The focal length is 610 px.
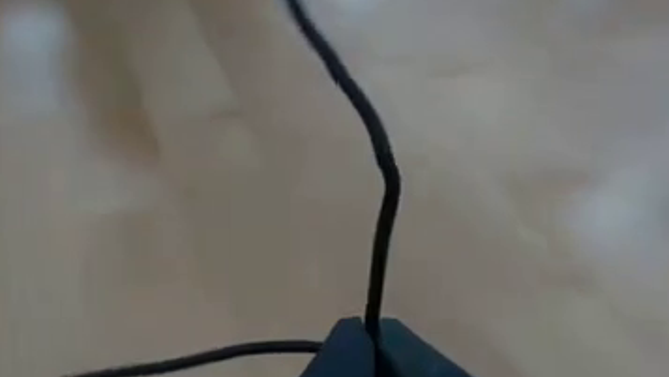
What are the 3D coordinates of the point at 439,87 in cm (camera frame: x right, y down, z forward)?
(5.3, -5.1, 32.0)

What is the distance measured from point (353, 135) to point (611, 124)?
0.121 m

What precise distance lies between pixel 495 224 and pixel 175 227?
0.429 feet

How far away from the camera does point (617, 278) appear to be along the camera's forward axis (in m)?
0.226

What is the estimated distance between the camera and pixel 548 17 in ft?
1.218

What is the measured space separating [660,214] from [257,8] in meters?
0.260

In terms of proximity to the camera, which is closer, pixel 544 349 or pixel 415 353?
pixel 415 353

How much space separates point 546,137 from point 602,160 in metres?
0.027

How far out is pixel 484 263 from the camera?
0.763 feet

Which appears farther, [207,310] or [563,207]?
[563,207]

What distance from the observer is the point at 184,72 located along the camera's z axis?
0.338m

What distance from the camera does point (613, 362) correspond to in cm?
20.0

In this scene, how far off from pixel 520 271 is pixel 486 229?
0.023m

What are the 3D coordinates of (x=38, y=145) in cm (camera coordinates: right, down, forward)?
(-14.4, -2.1, 29.4)

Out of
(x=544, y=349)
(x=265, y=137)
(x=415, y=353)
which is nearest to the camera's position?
(x=415, y=353)

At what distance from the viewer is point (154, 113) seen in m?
0.310

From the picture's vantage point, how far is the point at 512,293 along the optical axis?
0.222 metres

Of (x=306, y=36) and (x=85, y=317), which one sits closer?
(x=85, y=317)

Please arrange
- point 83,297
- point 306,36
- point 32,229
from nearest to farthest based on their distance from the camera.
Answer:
1. point 83,297
2. point 32,229
3. point 306,36

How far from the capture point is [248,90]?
1.062 feet

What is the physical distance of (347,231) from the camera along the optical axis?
0.247m

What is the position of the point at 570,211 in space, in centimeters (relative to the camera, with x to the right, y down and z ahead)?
(9.6, 1.0, 25.2)

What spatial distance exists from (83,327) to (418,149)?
0.162m
